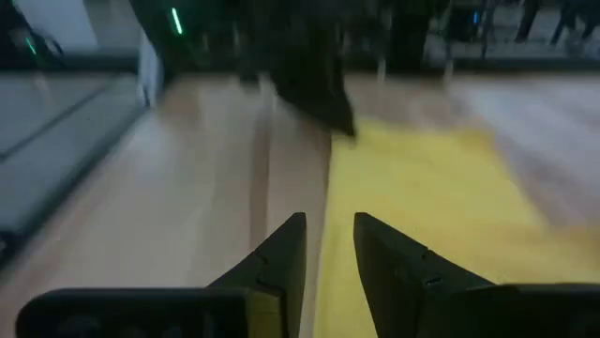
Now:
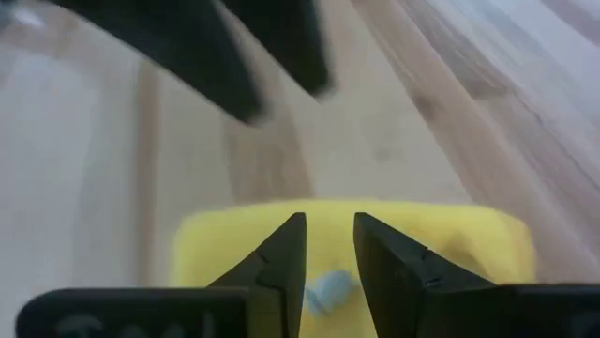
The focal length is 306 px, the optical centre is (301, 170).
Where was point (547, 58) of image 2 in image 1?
out of view
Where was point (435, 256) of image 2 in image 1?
on the gripper
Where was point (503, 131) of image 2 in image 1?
[581, 214]
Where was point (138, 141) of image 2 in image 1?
[262, 183]
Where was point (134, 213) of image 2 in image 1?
[259, 230]
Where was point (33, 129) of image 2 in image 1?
[184, 166]
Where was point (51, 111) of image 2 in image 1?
[197, 157]
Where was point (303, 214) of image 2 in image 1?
on the gripper
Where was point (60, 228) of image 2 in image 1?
[201, 231]
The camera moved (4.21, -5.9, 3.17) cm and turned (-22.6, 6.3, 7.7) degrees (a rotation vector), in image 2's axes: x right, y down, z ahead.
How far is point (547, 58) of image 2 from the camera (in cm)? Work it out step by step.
In image 1: out of view, so can't triangulate
Depth ≈ 24.1 cm
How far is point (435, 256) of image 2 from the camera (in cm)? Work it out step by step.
In image 1: it moves with the camera, so can't triangulate
Depth ≈ 7.2 cm
